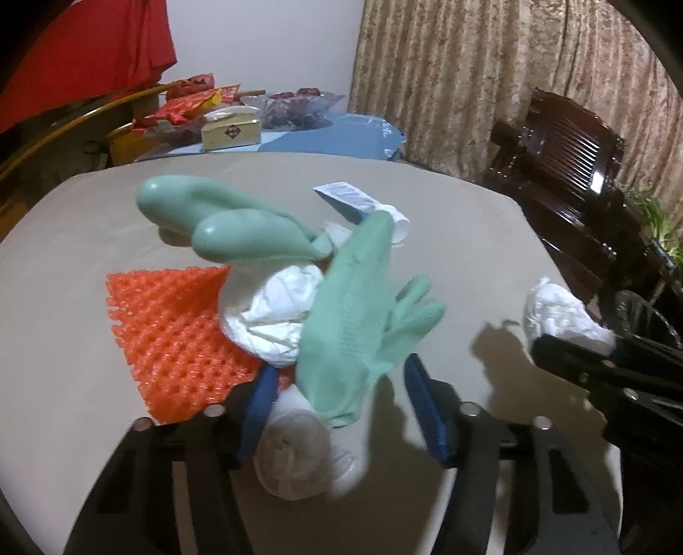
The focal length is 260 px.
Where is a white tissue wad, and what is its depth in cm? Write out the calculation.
Pixel: (278, 316)
Edge pixels: (219, 290), (305, 318)
Span in the image = √((305 - 219)² + (318 - 290)²) = 90 px
True span ≈ 3.8 cm
Depth = focal length × true span / span in the image = 260 × 3.8 / 90 = 11.0 cm
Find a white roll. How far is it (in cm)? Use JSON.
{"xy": [295, 453], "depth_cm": 8.2}
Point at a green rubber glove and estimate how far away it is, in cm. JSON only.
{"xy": [350, 325], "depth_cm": 11.0}
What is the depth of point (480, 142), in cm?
151.3
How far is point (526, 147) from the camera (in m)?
1.110
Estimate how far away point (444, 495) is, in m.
0.094
